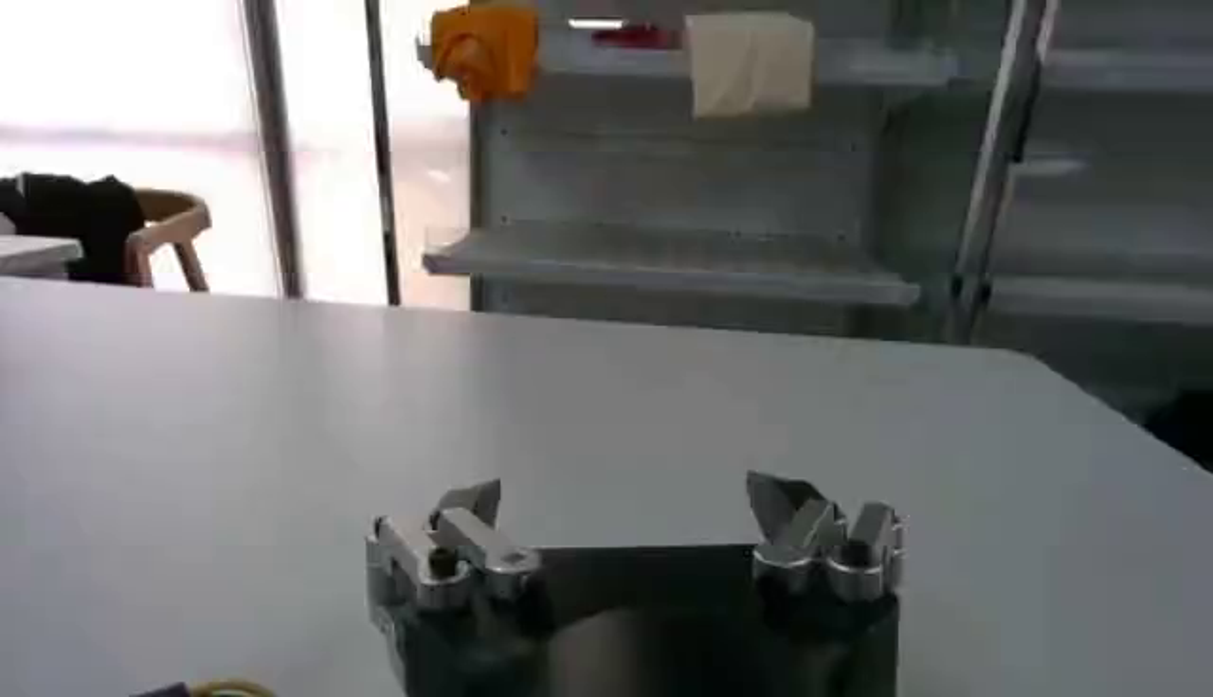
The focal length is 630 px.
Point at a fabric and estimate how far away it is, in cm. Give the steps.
Position in the image: (751, 46)
Edge pixels: (690, 66), (811, 60)
Span in pixels = √((811 - 690)² + (66 - 60)²) = 121 px
Real span ≈ 19.3 cm
Distance = focal length · real span / span in pixels = 630 · 19.3 / 121 = 100.5 cm
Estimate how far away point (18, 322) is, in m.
0.555
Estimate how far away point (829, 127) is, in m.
1.355
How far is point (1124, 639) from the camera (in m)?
0.249
